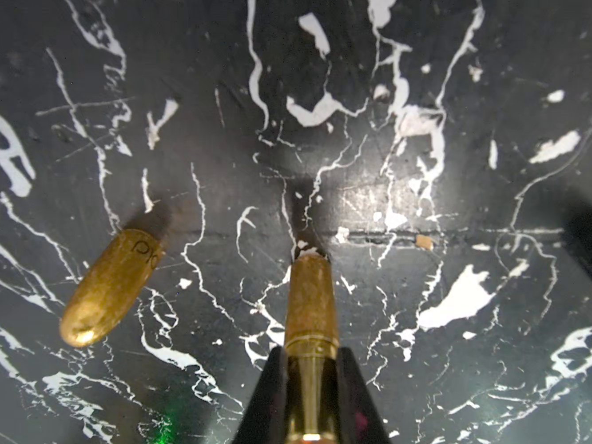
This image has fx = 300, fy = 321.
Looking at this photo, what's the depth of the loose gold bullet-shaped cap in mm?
The loose gold bullet-shaped cap is at a depth of 101 mm.
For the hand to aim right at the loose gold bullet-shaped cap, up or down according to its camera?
To be aimed dead at the loose gold bullet-shaped cap, I should move in my camera view up.
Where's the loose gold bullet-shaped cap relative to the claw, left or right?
Horizontally, the loose gold bullet-shaped cap is offset from the gripper to the left.
